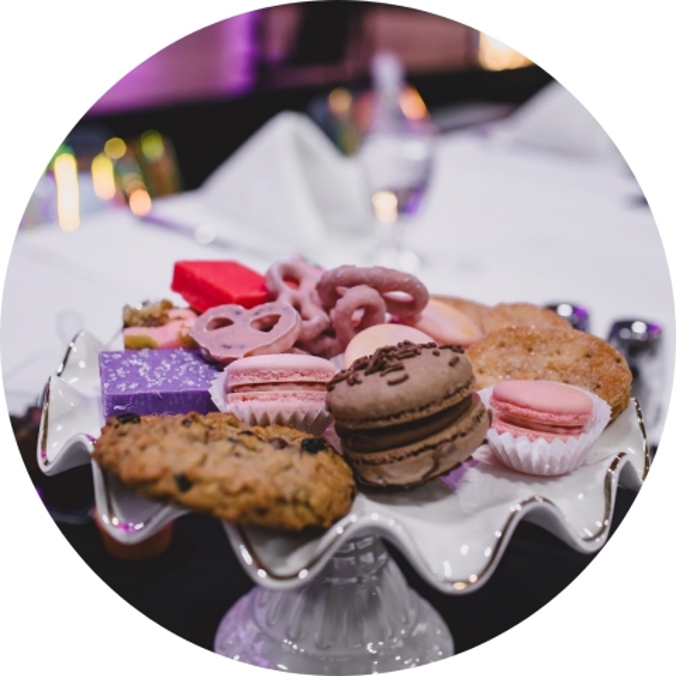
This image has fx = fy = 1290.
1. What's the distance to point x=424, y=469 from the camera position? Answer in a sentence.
I'd estimate 17.9 in.
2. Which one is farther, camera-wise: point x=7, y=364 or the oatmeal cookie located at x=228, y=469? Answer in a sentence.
Point x=7, y=364 is further away.
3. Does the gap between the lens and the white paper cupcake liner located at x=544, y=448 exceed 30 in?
nope
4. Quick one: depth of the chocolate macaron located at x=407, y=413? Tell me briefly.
17.8 in or so.
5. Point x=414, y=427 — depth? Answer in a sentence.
It's about 18.0 in away.
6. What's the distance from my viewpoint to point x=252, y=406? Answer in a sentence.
That's 19.4 in.
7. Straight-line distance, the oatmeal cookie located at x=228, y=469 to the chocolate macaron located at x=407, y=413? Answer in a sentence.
They're about 2.7 in apart.
